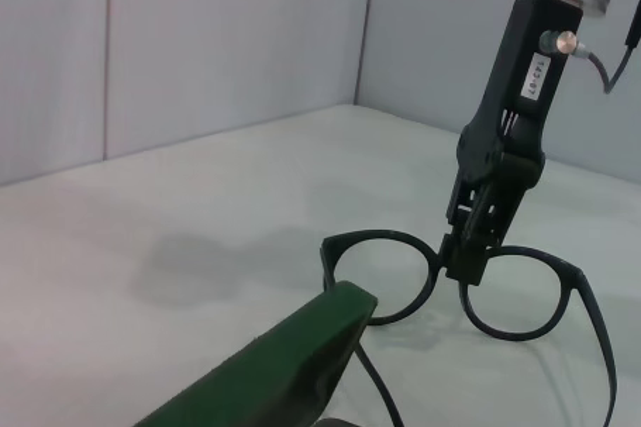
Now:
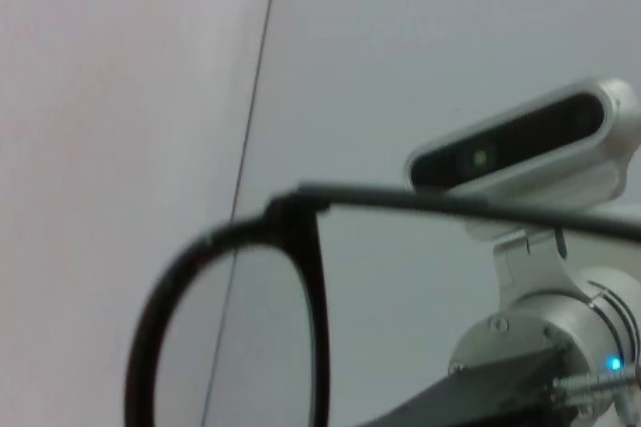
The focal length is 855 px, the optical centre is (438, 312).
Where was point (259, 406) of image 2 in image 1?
[420, 19]
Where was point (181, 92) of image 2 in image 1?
out of view
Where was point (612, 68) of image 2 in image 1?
out of view
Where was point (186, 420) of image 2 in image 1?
[357, 30]
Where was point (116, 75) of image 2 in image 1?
out of view
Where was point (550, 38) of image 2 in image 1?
out of view
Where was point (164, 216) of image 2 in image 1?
out of view
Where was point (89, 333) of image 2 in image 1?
out of view
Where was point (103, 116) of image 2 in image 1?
out of view
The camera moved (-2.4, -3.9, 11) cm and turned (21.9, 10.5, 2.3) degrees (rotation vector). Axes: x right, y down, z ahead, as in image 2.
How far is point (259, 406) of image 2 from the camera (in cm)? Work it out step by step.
Same point in image 1: (420, 19)
Lens distortion: small
Without the rotation = (420, 19) rotated by (-21.9, -10.5, -2.3) degrees = (259, 359)
Parallax in y = 359 - 406 = -47 px
Pixels from centre = 359 - 312 = 47 px
Depth = (focal length * move down - pixels from centre * move ahead) / parallax = (855 * (-3.9) - 47 * 11) / (-47) = (-3334.5 - 517) / (-47) = -3851.5 / (-47) = 81.9 cm
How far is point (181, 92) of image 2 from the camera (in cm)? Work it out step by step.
Same point in image 1: out of view, so can't triangulate
Depth: about 70.9 cm
